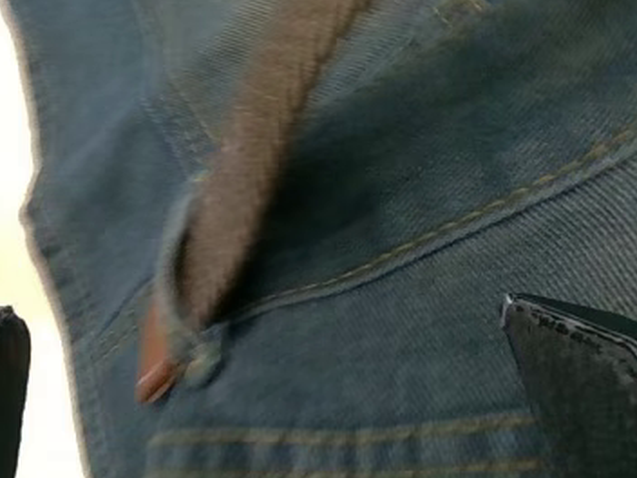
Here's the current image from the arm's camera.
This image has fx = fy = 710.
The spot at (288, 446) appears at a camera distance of 0.14 m.
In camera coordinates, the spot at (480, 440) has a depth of 0.11 m.
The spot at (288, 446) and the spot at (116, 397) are 0.07 m apart.
